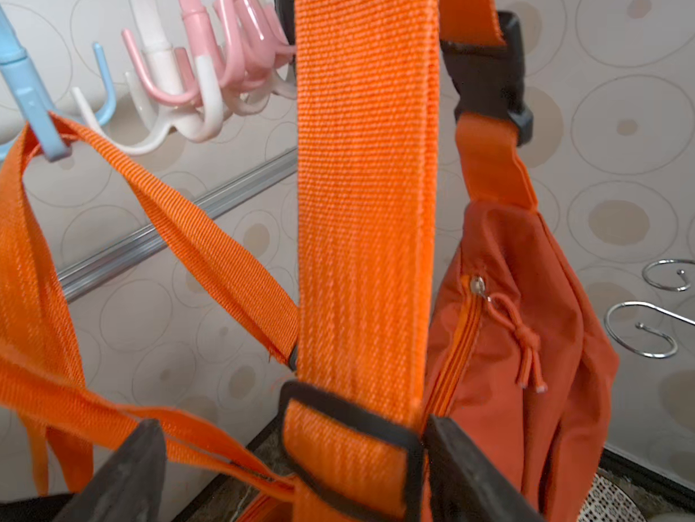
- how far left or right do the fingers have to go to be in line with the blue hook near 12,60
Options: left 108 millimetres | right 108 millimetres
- left 108 millimetres
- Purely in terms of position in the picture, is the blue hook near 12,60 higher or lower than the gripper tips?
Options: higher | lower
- higher
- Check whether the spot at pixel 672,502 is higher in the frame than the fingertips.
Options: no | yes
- no
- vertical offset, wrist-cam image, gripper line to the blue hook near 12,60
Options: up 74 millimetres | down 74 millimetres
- up 74 millimetres
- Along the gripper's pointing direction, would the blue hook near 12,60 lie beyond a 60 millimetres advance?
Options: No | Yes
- Yes
